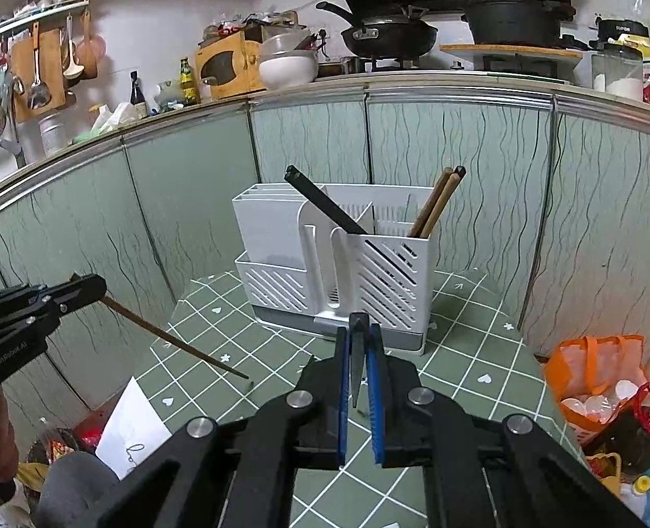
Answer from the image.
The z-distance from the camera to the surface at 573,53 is 461 millimeters.
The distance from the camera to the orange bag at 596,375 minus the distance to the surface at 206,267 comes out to -562 millimeters.
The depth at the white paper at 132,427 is 308 millimeters.
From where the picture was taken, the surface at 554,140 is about 481 millimeters away.
